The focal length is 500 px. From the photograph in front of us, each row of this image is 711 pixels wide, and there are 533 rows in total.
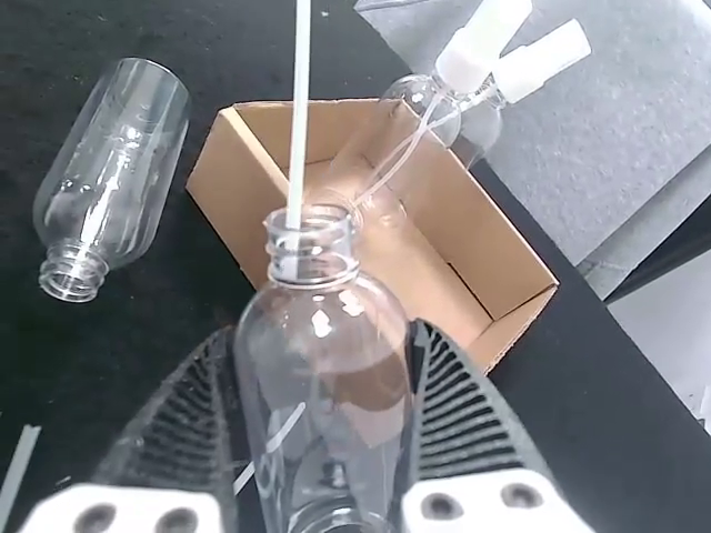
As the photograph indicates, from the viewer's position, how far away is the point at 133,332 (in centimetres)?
19.3

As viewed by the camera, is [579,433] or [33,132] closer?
[33,132]

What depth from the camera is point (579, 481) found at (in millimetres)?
279

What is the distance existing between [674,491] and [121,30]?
437 millimetres

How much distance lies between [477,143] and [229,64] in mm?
165

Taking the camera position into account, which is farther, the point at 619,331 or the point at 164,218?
the point at 619,331

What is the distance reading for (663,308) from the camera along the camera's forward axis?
1.120 metres

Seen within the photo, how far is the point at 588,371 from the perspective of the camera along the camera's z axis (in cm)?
34.4

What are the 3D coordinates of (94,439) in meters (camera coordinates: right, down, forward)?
(-0.085, 0.059, 0.167)

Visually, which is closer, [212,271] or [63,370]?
[63,370]

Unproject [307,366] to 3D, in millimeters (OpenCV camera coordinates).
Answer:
(-10, 24, 113)

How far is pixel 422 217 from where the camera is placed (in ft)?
1.059

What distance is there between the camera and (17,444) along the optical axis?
0.508 ft

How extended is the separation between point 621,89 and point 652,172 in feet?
0.257

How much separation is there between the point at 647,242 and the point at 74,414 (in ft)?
1.555

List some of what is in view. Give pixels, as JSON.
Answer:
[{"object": "clear bottle", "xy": [323, 390]}]

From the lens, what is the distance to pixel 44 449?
0.519ft

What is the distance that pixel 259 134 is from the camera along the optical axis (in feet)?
0.812
